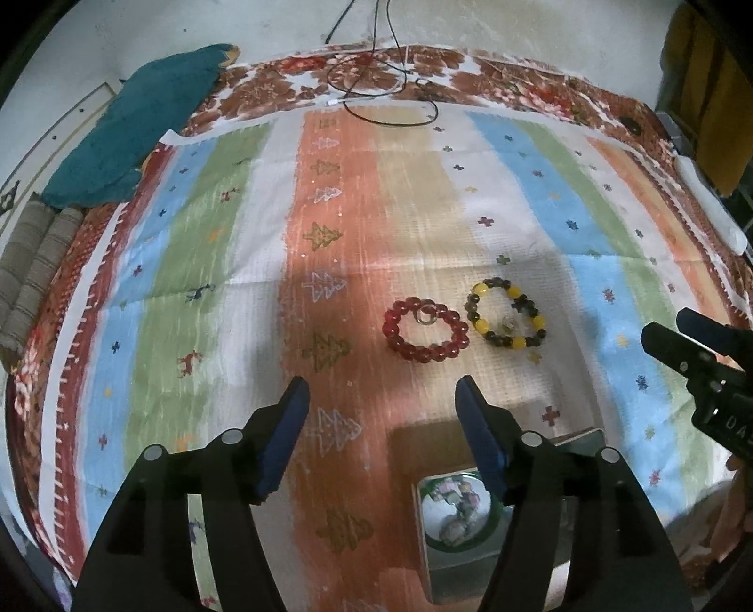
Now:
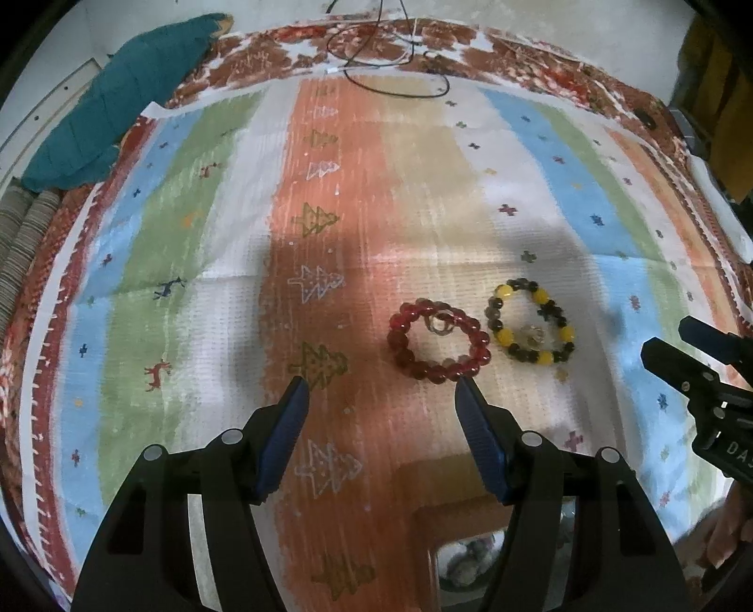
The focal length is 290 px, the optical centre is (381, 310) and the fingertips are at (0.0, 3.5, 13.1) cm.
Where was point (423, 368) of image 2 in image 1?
[411, 351]
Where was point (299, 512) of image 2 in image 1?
[308, 469]
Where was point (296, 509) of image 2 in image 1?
[305, 466]
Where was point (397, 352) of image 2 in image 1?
[390, 339]
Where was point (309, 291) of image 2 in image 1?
[319, 292]
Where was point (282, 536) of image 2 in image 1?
[293, 491]
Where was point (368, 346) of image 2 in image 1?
[367, 334]
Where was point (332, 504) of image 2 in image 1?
[337, 462]
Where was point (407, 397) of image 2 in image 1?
[399, 374]
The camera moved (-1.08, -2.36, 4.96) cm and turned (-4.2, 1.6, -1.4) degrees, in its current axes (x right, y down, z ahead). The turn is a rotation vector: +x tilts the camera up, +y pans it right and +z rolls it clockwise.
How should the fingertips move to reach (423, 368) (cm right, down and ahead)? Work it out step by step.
Same point in image 1: (411, 351)
Lens distortion: small
With the camera's turn undone = (411, 351) rotated by (4.2, -1.6, 1.4) degrees = (402, 330)
Disparity in y = 330 - 368 = -38 px
Pixels from centre = 330 - 310 = 20 px
Depth = (focal length · move down - pixels from centre · move ahead) / disparity = (290 · (-2.36) - 20 · 4.96) / (-38) = (-684.4 - 99.2) / (-38) = -783.6 / (-38) = 20.6 cm
Right of the camera = (x - centre x) · depth / focal length = (423 - 381) · 20.6 / 290 = 3.0 cm
Down from the camera = (y - centre y) · depth / focal length = (368 - 310) · 20.6 / 290 = 4.1 cm
Offset = (right, down, depth) - fingertips = (3.0, 4.1, 20.6) - (0.0, 3.5, 13.1) = (3.0, 0.6, 7.5) cm
Would closing now pinch that exact spot? no
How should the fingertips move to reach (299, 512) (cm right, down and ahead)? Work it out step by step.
Same point in image 1: (308, 469)
Lens distortion: too large to triangulate
Estimated depth ≈ 14.6 cm
Right of the camera ≈ -5.2 cm
Down from the camera ≈ 12.8 cm
Offset = (right, down, depth) - fingertips = (-5.2, 12.8, 14.6) - (0.0, 3.5, 13.1) = (-5.2, 9.3, 1.5) cm
Would closing now pinch that exact spot? no
